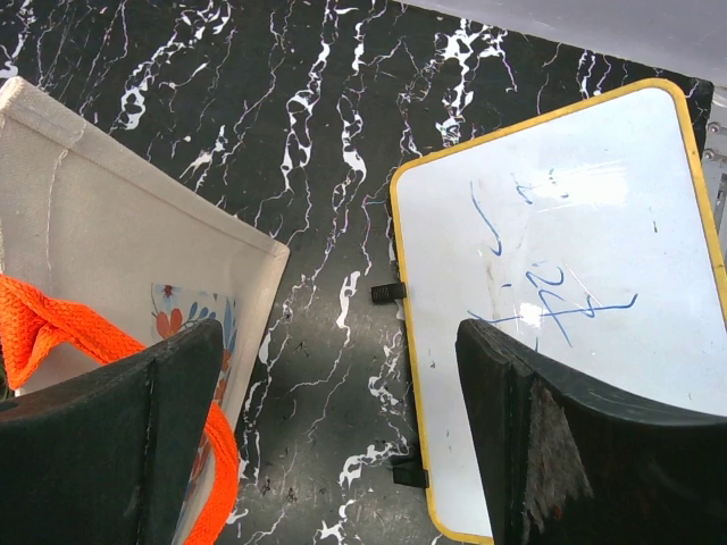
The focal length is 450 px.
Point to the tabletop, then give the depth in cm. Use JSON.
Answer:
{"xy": [331, 170], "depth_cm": 41.4}

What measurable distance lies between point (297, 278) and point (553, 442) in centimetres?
33.3

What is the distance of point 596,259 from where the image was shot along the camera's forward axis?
29.2 cm

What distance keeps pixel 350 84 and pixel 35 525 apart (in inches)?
16.79

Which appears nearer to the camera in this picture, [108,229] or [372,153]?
[108,229]

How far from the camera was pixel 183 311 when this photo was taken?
0.26 metres

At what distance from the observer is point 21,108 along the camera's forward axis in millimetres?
148

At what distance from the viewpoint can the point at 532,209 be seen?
0.32m

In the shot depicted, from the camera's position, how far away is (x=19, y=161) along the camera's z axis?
0.15 m

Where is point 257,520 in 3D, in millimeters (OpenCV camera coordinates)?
(-89, 202, 367)

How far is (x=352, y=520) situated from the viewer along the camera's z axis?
368 mm

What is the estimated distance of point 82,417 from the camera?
0.07m

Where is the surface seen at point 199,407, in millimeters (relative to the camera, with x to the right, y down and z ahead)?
(-47, 37, 126)

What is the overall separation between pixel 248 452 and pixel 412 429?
141 mm

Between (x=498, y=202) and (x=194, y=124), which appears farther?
(x=194, y=124)

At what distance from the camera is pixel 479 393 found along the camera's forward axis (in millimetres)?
124

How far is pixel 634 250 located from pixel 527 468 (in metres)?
0.24

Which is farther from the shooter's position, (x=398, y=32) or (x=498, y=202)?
(x=398, y=32)
